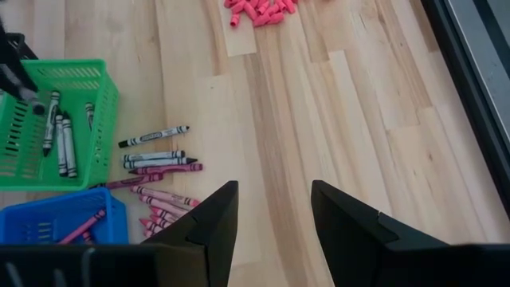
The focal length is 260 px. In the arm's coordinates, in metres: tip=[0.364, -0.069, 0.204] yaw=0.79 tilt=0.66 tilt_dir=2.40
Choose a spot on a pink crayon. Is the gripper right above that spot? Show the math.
Pink crayon: pixel (194, 167)
Spot straight below the gripper: (267, 211)
Gap right in the picture ≈ -0.090 m
Gap up in the picture ≈ 0.053 m
Picture right, in the arm's axes = (cos(yaw), sin(yaw)) = (cos(0.79), sin(0.79)) = (0.704, 0.710)
Picture up, in the arm's axes = (-sin(yaw), cos(yaw)) = (-0.710, 0.704)
Move = gap right × picture right + gap up × picture up = -0.090 × (0.704, 0.710) + 0.053 × (-0.710, 0.704) = (-0.101, -0.027) m
Target = tip + move = (0.364, -0.069) + (-0.101, -0.027) = (0.263, -0.096) m
Distance to move = √((-0.101)² + (-0.027)²) = 0.105 m
Lined up (within 0.02 m)? 0.105 ≥ 0.02, so no
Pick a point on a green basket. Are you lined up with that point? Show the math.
Green basket: pixel (76, 76)
Spot straight below the gripper: (267, 211)
Gap right in the picture ≈ -0.238 m
Gap up in the picture ≈ 0.162 m
Picture right, in the arm's axes = (cos(yaw), sin(yaw)) = (cos(0.79), sin(0.79)) = (0.704, 0.710)
Picture up, in the arm's axes = (-sin(yaw), cos(yaw)) = (-0.710, 0.704)
Move = gap right × picture right + gap up × picture up = -0.238 × (0.704, 0.710) + 0.162 × (-0.710, 0.704) = (-0.283, -0.055) m
Target = tip + move = (0.364, -0.069) + (-0.283, -0.055) = (0.081, -0.124) m
Distance to move = √((-0.283)² + (-0.055)²) = 0.288 m
Lined up (within 0.02 m)? 0.288 ≥ 0.02, so no
